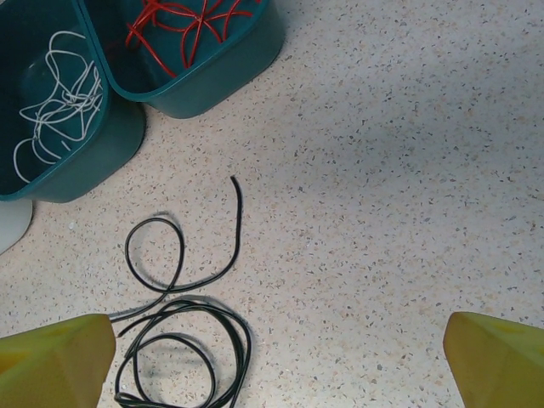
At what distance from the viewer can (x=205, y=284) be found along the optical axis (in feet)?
0.920

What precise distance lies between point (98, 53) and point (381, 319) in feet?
1.073

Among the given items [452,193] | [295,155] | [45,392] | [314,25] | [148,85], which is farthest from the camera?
[148,85]

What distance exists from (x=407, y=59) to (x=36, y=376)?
30.1 cm

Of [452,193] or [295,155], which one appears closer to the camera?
[452,193]

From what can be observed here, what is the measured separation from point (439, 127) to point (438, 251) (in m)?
0.094

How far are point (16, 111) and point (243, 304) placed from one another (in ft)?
1.206

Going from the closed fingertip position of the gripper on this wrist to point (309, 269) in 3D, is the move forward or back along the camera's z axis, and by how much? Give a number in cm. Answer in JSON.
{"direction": "forward", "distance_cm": 16.7}

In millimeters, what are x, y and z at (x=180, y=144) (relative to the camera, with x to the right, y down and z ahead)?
(-92, -62, 329)

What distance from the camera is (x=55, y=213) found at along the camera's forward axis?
365mm

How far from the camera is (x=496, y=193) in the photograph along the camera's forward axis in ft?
0.749

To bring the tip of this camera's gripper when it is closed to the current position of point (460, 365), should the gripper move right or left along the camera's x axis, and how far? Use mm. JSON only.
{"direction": "right", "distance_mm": 48}

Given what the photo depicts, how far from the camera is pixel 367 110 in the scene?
0.273 meters

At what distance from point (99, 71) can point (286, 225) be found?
0.701ft

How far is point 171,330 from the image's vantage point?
11.33 inches

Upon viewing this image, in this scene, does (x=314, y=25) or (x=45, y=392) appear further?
(x=314, y=25)

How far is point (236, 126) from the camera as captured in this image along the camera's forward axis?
0.312 m

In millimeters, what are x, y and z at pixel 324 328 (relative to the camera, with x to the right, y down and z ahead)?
(38, 90, 247)

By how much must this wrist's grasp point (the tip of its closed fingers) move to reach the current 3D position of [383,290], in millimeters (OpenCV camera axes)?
(78, 25, 146)

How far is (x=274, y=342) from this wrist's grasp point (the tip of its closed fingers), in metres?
0.178

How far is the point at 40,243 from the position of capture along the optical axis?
14.31 inches

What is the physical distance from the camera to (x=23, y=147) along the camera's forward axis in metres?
0.374

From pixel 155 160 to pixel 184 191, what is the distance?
52 millimetres

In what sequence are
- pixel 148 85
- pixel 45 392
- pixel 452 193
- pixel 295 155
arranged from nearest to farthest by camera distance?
pixel 45 392 < pixel 452 193 < pixel 295 155 < pixel 148 85

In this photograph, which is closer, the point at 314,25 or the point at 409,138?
the point at 409,138

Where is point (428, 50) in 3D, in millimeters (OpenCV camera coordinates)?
(126, -127, 266)

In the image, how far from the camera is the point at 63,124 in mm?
387
